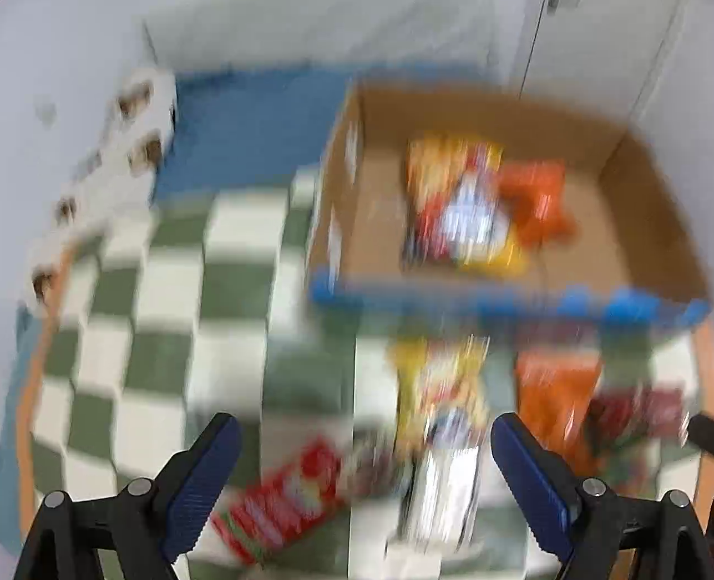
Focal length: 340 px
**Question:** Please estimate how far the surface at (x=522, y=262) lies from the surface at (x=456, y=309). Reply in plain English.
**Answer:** The distance separating the surface at (x=522, y=262) and the surface at (x=456, y=309) is roughly 14.8 centimeters.

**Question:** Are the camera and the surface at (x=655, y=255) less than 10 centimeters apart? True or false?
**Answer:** False

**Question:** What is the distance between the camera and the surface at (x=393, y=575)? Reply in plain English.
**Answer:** The depth of the surface at (x=393, y=575) is 19.5 centimeters.

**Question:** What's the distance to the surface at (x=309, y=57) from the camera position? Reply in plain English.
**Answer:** The camera's distance to the surface at (x=309, y=57) comes out to 120.6 centimeters.

